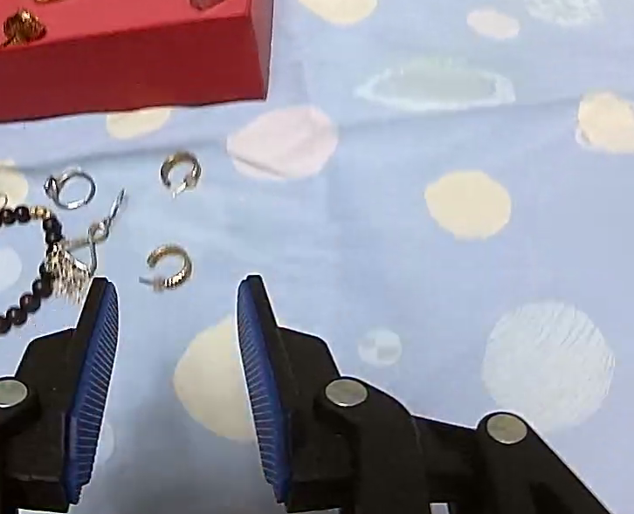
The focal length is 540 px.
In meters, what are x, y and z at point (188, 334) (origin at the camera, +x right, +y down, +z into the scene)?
(-0.044, 0.028, 0.185)

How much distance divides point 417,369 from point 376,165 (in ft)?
0.284

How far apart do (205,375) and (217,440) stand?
0.93 inches

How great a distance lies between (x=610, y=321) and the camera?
174 millimetres

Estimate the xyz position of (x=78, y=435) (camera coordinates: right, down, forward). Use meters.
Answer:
(-0.034, 0.028, 0.072)

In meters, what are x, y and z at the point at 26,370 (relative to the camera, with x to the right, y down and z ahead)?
(-0.048, 0.021, 0.081)

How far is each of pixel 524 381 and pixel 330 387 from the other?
107 mm

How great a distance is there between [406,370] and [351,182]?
0.262 ft

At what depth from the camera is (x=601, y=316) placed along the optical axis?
17.5cm

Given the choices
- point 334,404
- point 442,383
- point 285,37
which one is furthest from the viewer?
point 285,37

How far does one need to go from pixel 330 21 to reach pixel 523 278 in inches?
6.80

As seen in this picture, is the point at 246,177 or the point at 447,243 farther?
the point at 246,177

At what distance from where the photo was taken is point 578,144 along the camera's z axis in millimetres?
214

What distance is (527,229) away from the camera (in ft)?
0.643

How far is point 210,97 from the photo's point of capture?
0.788 feet

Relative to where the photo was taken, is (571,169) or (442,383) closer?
(442,383)

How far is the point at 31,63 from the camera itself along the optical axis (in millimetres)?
216

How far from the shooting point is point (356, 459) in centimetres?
7.3

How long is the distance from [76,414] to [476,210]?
166 millimetres

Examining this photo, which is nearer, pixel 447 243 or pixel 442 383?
pixel 442 383

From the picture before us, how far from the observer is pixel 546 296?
0.182 m

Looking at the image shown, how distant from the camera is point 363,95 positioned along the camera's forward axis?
0.786 feet

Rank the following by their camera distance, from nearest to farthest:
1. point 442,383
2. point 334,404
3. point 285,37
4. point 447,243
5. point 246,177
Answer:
point 334,404
point 442,383
point 447,243
point 246,177
point 285,37
